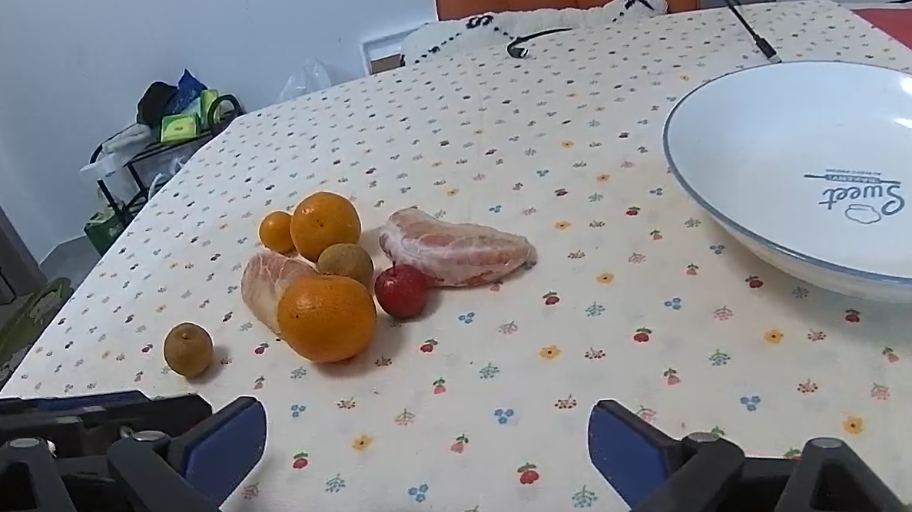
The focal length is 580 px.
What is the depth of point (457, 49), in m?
0.909
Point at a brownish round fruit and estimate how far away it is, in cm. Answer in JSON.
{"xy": [188, 345], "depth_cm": 26.9}
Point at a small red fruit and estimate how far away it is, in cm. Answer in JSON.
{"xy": [402, 289], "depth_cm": 26.0}
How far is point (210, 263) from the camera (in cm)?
37.3
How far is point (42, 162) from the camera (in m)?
2.213
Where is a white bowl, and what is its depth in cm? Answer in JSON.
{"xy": [871, 182], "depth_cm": 22.7}
